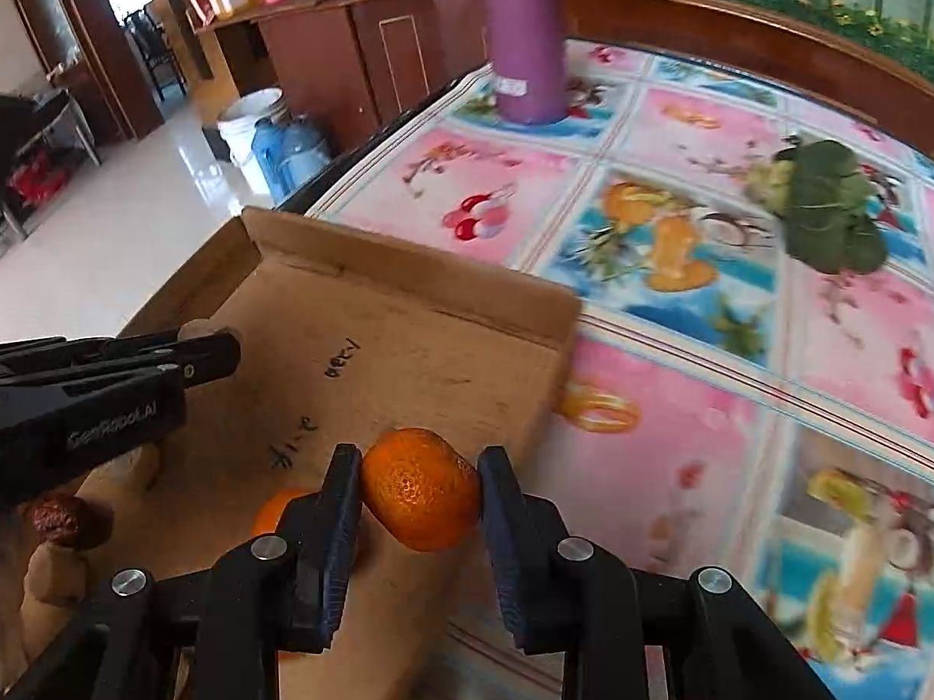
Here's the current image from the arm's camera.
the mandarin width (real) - 3.3 cm
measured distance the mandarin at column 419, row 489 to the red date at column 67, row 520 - 18.5 cm
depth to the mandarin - 10.5 cm
